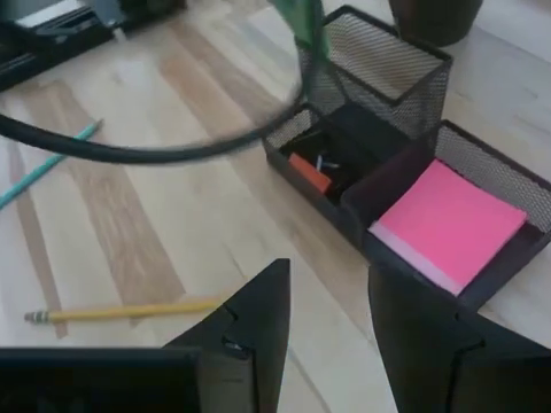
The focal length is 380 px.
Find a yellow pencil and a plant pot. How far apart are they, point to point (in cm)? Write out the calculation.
Yellow pencil: pixel (37, 317), depth ≈ 29.1 cm
Plant pot: pixel (433, 21), depth ≈ 36.9 cm
Offset across the image ≈ 43.6 cm
Depth offset = 36.9 - 29.1 = 7.8 cm
Straight-line distance = sqrt(offset across the image^2 + depth offset^2) = sqrt(43.6^2 + 7.8^2) = 44.3 cm
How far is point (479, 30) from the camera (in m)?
0.400
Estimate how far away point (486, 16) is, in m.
0.412
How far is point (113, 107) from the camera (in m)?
0.425
